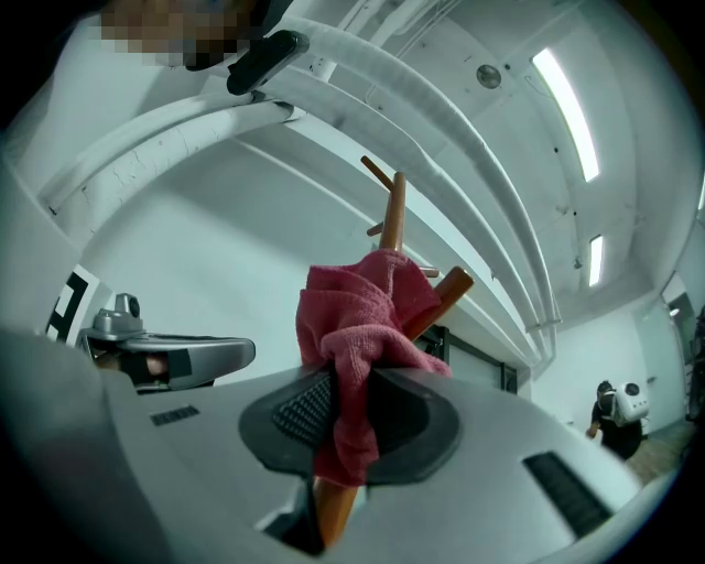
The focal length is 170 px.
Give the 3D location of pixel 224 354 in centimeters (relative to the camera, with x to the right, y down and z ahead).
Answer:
(-9.5, 5.5, 10.0)

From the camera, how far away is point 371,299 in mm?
106

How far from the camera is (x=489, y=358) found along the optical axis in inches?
61.06

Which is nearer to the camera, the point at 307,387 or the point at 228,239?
the point at 307,387

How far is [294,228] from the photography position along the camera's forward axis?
1.726 ft

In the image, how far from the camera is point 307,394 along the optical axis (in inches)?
2.48

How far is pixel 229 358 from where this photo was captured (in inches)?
4.09

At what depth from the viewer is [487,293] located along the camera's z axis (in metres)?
1.02

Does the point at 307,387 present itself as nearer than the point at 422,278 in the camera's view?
Yes

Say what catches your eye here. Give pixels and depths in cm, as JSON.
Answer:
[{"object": "cloth", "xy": [349, 331], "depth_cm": 9.6}, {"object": "pole", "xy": [444, 295], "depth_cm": 11.1}]

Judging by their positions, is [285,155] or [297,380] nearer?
[297,380]

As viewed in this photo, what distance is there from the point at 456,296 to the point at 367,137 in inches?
24.18

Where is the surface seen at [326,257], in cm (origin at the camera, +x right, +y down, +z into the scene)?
(-8.3, -7.7, 55.0)

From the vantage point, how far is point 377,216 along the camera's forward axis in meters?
0.79

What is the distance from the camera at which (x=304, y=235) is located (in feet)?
1.76

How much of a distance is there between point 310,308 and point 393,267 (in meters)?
0.07

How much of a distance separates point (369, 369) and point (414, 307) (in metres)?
0.05

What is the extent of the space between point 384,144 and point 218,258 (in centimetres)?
62.8
